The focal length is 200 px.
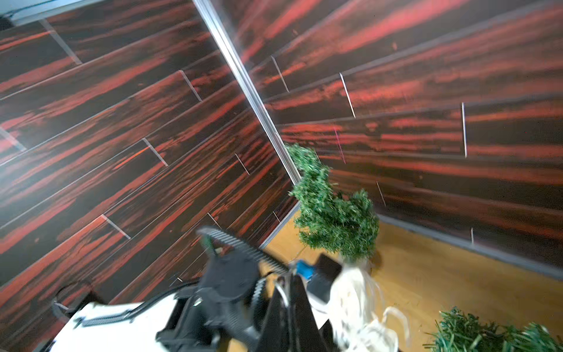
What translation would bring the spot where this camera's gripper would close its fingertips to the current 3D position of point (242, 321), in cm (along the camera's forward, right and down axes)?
(10.5, -4.4, 8.9)

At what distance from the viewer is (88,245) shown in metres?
0.613

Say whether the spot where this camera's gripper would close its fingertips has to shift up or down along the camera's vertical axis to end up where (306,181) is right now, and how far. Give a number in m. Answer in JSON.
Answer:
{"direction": "up", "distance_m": 0.037}

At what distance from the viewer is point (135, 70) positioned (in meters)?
0.640

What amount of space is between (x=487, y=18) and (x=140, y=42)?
86.4 centimetres

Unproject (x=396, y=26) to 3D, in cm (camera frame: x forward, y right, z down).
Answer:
(35.6, 20.1, -25.0)

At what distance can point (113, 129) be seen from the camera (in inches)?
24.50

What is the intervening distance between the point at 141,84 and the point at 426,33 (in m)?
0.785

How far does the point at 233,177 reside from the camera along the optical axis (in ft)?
2.851

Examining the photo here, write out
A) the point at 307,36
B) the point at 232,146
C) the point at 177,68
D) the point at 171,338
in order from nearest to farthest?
the point at 171,338
the point at 307,36
the point at 177,68
the point at 232,146

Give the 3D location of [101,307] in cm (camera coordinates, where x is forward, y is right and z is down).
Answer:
(29.0, -27.2, 18.3)

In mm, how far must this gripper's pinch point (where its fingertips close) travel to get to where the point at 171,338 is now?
234

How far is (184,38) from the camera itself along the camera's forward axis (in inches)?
28.00

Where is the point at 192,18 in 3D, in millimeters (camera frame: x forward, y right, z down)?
(721, -340, -533)

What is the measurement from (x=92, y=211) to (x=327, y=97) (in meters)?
0.790

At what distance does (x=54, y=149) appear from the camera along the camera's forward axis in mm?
553

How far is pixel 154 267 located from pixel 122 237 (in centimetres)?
15.3

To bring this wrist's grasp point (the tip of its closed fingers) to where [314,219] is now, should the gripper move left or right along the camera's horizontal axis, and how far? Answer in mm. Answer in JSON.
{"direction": "right", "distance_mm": 68}

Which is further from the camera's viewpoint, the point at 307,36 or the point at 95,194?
the point at 95,194

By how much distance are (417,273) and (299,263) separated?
1.655ft

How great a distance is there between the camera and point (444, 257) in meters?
0.532

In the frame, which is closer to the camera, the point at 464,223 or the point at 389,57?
the point at 389,57

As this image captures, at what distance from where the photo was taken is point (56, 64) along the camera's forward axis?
541 mm

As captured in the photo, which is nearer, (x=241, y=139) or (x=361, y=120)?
(x=361, y=120)

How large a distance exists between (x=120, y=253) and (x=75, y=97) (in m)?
0.466

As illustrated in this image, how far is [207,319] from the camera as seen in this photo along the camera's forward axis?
23.4 cm

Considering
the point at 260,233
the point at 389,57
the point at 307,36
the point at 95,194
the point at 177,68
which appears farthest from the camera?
the point at 260,233
